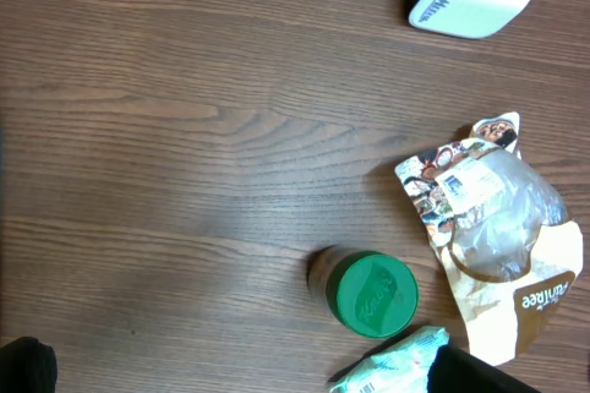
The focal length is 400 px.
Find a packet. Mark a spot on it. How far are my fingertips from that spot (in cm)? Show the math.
Where the fingertips would meet: at (235, 362), depth ≈ 9.5 cm
Packet: at (504, 238), depth ≈ 35.8 cm
Ahead = object depth - fingertip depth = 35.8 - 9.5 = 26.3 cm
Right of the fingertips ≈ 24.2 cm
Down from the fingertips ≈ -1.9 cm
Distance = √(ahead² + right² + down²) = √(26.3² + 24.2² + (-1.9)²) = 35.8 cm
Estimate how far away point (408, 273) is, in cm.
30.4
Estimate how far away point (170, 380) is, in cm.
37.4
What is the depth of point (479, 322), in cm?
34.5
